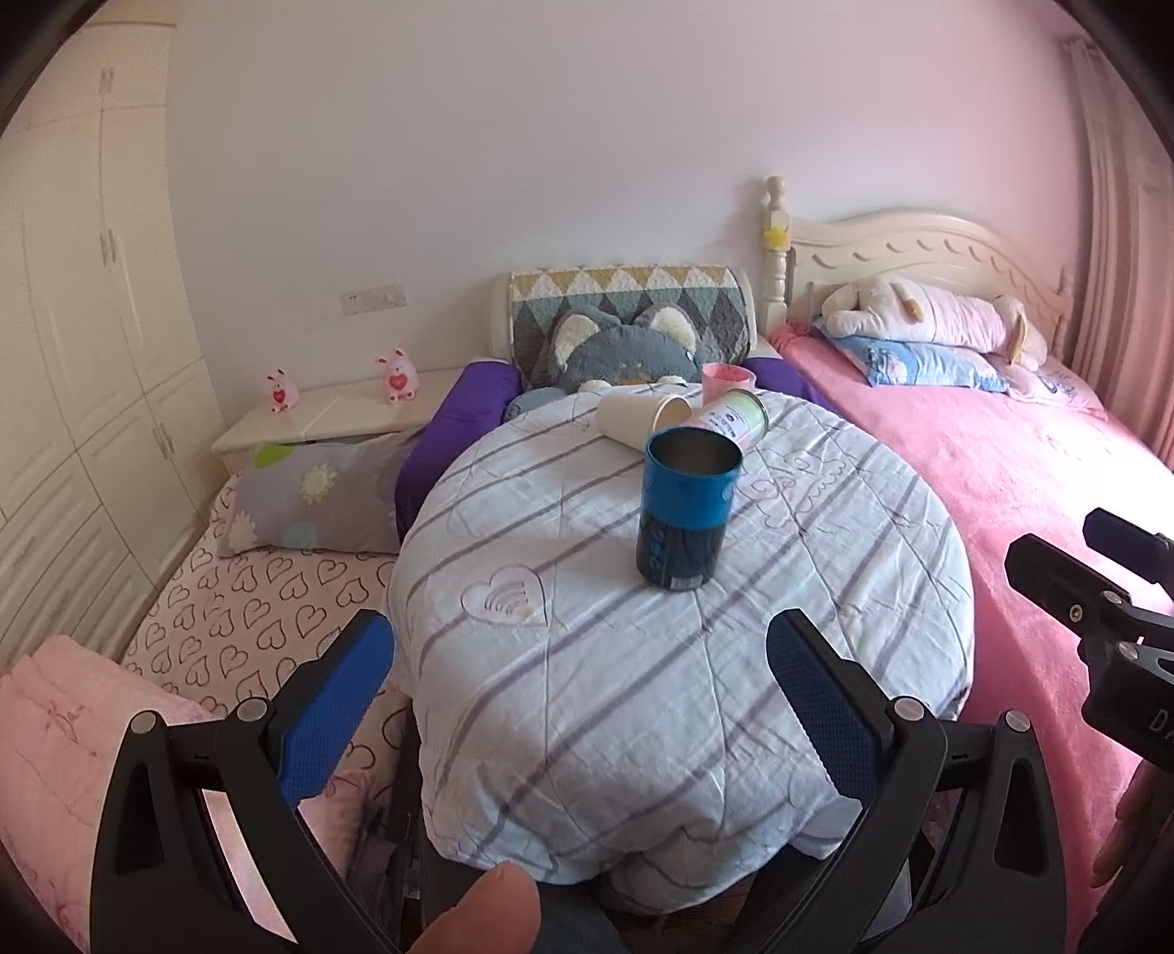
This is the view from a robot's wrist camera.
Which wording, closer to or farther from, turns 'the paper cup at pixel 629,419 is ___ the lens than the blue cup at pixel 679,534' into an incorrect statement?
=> closer to
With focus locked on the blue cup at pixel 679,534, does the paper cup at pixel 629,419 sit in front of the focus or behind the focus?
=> behind the focus
